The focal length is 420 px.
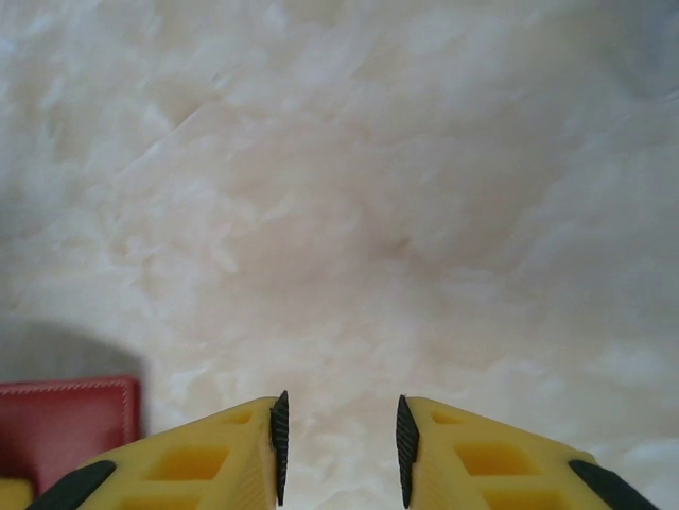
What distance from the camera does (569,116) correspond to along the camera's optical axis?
0.549ft

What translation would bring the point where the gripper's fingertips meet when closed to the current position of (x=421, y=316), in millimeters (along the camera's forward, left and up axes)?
(81, -34, 12)

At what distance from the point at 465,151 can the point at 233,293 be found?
0.125m

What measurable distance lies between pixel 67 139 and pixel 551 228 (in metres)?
0.274

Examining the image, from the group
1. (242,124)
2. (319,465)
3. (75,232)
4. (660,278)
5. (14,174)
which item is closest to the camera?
(660,278)

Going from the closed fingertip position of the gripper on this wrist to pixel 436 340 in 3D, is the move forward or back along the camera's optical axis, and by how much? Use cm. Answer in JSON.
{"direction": "forward", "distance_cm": 7.8}

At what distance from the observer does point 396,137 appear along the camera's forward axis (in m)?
0.189

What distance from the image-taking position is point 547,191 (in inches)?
6.53

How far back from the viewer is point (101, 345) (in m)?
0.225

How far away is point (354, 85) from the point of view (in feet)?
0.652

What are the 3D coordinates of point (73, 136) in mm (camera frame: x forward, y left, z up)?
(253, 163, 75)

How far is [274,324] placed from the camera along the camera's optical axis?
195mm

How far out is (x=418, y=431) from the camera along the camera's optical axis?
7.3 centimetres

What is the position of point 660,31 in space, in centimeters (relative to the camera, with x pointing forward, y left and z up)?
(16.1, -12.5, 8.9)

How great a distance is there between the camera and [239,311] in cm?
20.1

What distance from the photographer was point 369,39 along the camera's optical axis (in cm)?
20.0

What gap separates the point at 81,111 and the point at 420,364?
24.9 cm

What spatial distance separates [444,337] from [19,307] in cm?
24.7

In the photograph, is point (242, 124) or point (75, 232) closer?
point (242, 124)

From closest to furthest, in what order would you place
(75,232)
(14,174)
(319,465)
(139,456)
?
1. (139,456)
2. (319,465)
3. (75,232)
4. (14,174)

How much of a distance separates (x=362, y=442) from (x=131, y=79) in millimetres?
237

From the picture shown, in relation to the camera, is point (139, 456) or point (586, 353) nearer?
point (139, 456)

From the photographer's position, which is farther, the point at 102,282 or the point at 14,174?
the point at 14,174

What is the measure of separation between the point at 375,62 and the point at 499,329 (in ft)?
0.439

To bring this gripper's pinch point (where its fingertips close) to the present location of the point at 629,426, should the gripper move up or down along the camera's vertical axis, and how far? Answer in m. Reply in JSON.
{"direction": "down", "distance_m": 0.024}

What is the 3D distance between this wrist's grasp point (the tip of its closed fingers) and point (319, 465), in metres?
0.102

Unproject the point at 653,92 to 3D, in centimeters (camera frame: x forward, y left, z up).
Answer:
(15.9, -12.1, 6.4)
